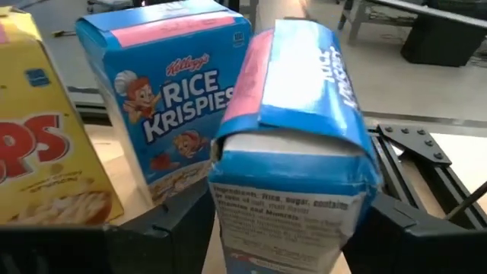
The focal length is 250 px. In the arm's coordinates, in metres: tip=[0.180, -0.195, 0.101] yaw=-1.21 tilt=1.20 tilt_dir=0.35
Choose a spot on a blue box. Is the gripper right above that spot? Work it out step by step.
Blue box: at (293, 152)
Spot straight below the gripper: (272, 178)
Gap right in the image ≈ -0.002 m
Gap up in the image ≈ -0.029 m (measured parallel to the ground, though from here the point appears above the landing spot)
Image right, in the arm's axes = (cos(yaw), sin(yaw)) = (cos(-1.21), sin(-1.21)) = (0.353, -0.936)
Image up, in the arm's axes = (-sin(yaw), cos(yaw)) = (0.936, 0.353)
Move = gap right * image right + gap up * image up = -0.002 * (0.353, -0.936) + (-0.029) * (0.936, 0.353) = (-0.028, -0.008) m
Target = tip + move = (0.180, -0.195) + (-0.028, -0.008) = (0.152, -0.203) m
Distance to move = sqrt((-0.028)^2 + (-0.008)^2) = 0.029 m
Lined up (within 0.02 m)? 0.029 >= 0.02, so no
